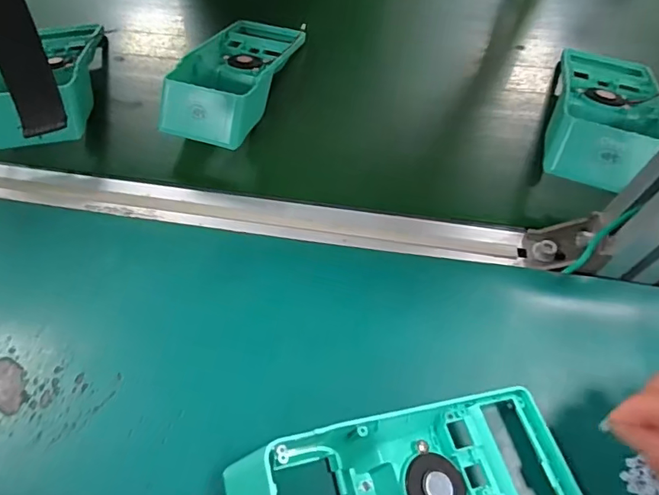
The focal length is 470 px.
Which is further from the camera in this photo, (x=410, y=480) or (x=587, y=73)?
(x=587, y=73)

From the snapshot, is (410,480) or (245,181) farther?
(245,181)

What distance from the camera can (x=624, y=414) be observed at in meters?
0.268

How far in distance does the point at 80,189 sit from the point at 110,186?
2.6cm

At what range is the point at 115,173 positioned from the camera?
0.413 m

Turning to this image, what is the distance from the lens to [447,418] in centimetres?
28.9

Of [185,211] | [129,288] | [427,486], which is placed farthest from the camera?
[185,211]

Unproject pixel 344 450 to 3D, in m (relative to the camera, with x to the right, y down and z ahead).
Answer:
(0.008, 0.120, 0.291)

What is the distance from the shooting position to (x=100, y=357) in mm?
321

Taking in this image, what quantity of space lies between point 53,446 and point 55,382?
1.54 inches

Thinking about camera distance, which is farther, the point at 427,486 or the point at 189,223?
the point at 189,223

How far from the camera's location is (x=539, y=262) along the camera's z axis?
14.57 inches

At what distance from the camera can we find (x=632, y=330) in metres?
0.342

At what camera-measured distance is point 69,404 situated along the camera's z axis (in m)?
0.304

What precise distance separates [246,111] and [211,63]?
94 mm

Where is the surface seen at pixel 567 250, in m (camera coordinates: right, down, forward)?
(0.178, 0.001, 0.373)

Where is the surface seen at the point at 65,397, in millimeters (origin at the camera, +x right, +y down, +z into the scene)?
(-175, 99, 306)

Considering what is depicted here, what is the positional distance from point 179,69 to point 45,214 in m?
0.173

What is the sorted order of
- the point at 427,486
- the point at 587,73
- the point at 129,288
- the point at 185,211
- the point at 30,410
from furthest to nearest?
1. the point at 587,73
2. the point at 185,211
3. the point at 129,288
4. the point at 30,410
5. the point at 427,486

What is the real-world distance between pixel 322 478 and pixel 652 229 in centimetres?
25.0

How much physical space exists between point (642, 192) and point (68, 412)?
391mm

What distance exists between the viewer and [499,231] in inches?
15.26

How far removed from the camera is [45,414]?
0.300 m
